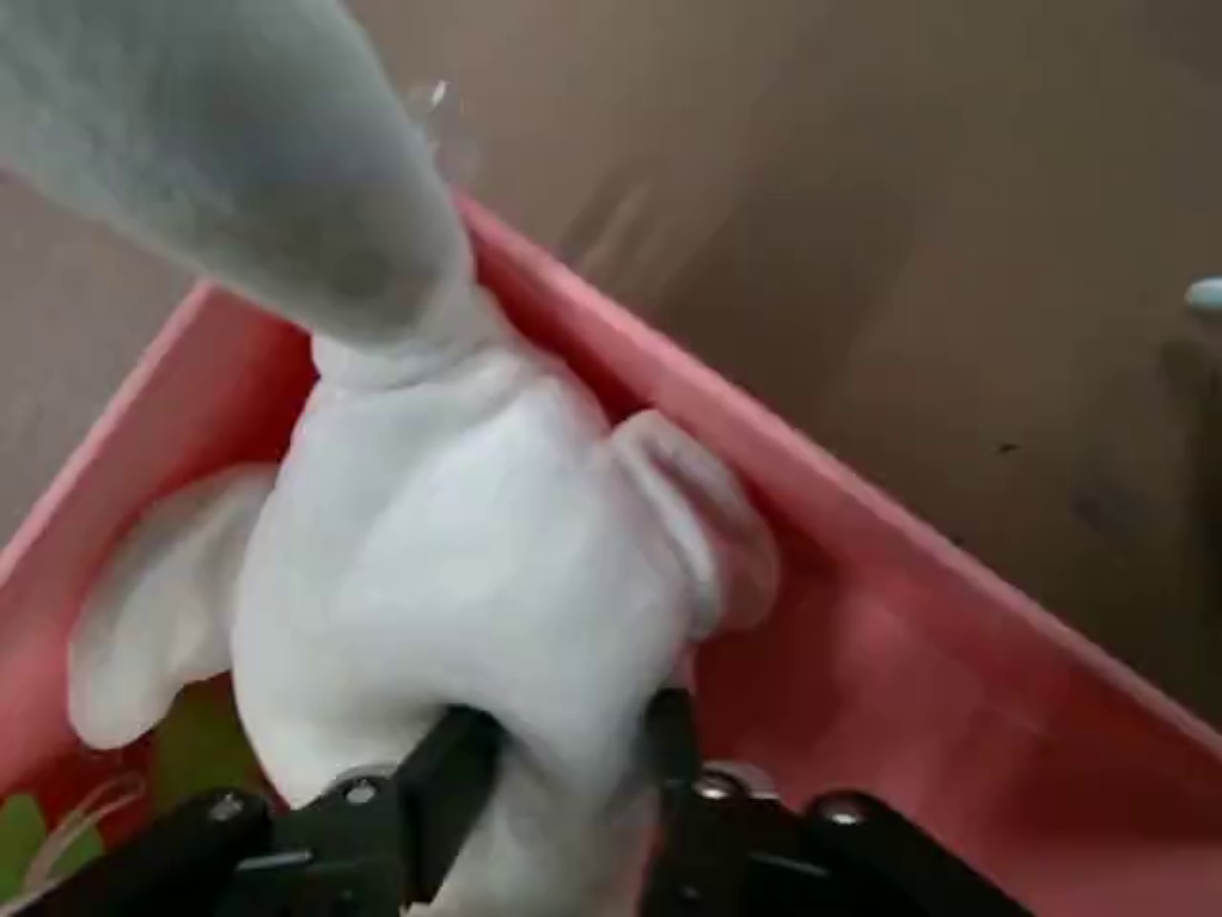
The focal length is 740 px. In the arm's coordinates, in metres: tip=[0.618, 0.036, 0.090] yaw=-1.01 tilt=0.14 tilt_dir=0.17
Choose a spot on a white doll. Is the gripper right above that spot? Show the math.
White doll: pixel (455, 539)
Going straight down, the gripper lands at: (573, 720)
Gap right in the image ≈ -0.022 m
Gap up in the image ≈ 0.040 m
Image right, in the arm's axes = (cos(yaw), sin(yaw)) = (cos(-1.01), sin(-1.01)) = (0.532, -0.847)
Image up, in the arm's axes = (-sin(yaw), cos(yaw)) = (0.847, 0.532)
Move = gap right × image right + gap up × image up = -0.022 × (0.532, -0.847) + 0.040 × (0.847, 0.532) = (0.022, 0.040) m
New position = tip + move = (0.618, 0.036) + (0.022, 0.040) = (0.640, 0.076) m
Distance to move = √(0.022² + 0.040²) = 0.046 m
Lined up (within 0.02 m)? 0.046 ≥ 0.02, so no
